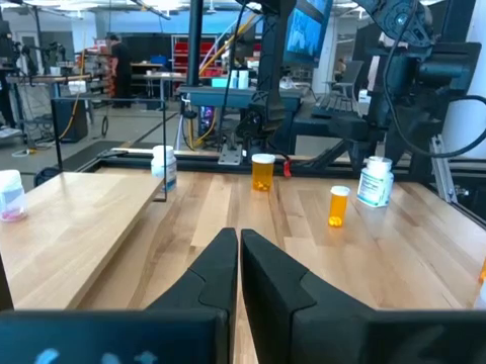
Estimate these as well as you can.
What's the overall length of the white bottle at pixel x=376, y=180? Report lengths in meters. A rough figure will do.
Somewhere around 0.09 meters.
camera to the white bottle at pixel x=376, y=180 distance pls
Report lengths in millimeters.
584 millimeters, roughly.
